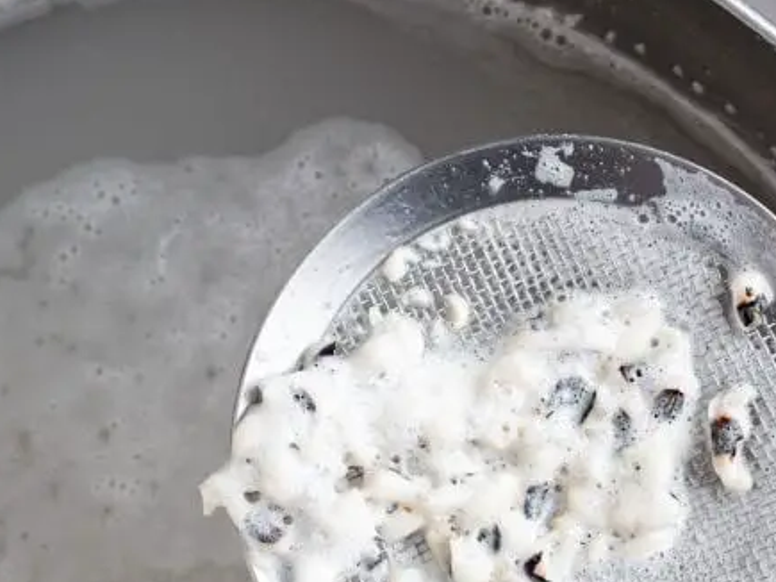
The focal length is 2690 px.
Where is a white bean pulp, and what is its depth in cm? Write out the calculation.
Position in the image: (475, 470)
Opposite edges: (207, 507), (744, 409)
Apparent span = √((744 - 207)² + (507 - 409)²) = 546 px
True span ≈ 9.6 cm
Distance = focal length · true span / apparent span = 2690 · 9.6 / 546 = 47.3 cm
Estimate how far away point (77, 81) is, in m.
0.55
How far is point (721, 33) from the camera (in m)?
0.52
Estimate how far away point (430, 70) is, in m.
0.55
